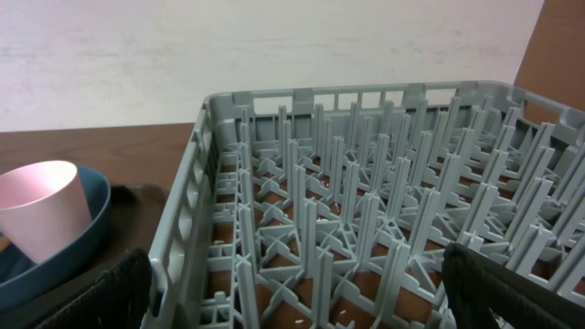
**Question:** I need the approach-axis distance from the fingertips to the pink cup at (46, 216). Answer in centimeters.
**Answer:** 13.8

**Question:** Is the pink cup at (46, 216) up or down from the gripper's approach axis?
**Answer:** down

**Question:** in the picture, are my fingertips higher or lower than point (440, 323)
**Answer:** higher

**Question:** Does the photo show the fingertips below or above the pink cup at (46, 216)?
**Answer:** below

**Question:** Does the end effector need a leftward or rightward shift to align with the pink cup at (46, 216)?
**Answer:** left

